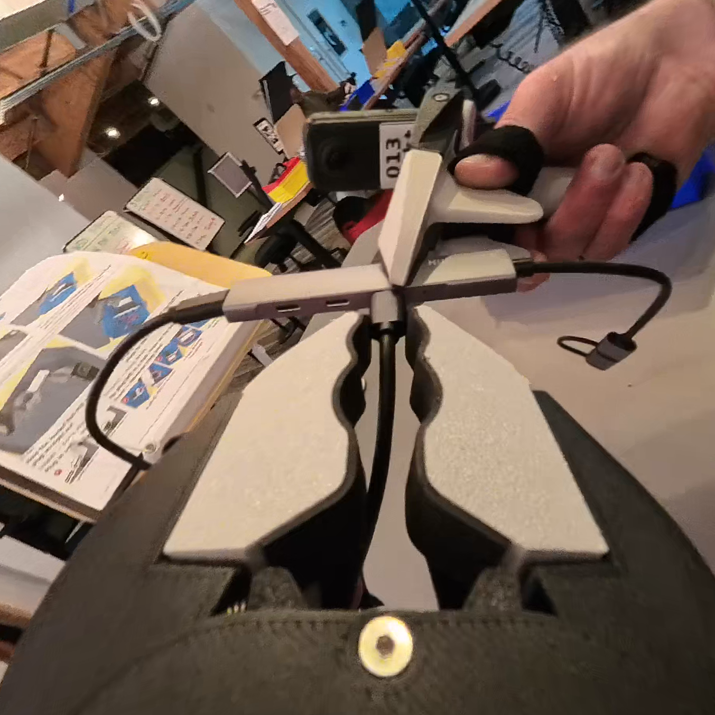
Query: please estimate depth for point column 529, row 298
A: 2.697 metres B: 0.430 metres C: 0.793 metres D: 1.462 metres
Result: B
Query: point column 188, row 378 or the slim grey USB hub @ column 304, row 297 nearer to camera
A: the slim grey USB hub @ column 304, row 297 B: point column 188, row 378
Result: A
Query: What distance is the dangling grey adapter @ column 612, row 349 from the camera at?
A: 0.422 metres B: 0.230 metres C: 0.125 metres
Result: B
Query: Which one's further back, point column 623, row 308 or the grey table @ column 705, row 475?
A: point column 623, row 308 B: the grey table @ column 705, row 475
Result: A
Query: How far off is point column 416, row 234 from whoever took this picture?
A: 0.433 metres B: 0.735 metres C: 0.150 metres D: 0.255 metres
Result: C
Query: How big is the depth gap between point column 0, row 33 and point column 532, row 303?
A: 2.574 metres B: 1.179 metres C: 0.540 metres D: 0.247 metres
Result: A
Query: At what distance from the camera does point column 34, row 28 appear?
A: 4.893 metres B: 3.229 metres
Result: B
Query: distance from the dangling grey adapter @ column 612, row 349 to the grey table @ column 705, row 475?
A: 0.087 metres B: 0.022 metres C: 0.044 metres
Result: A
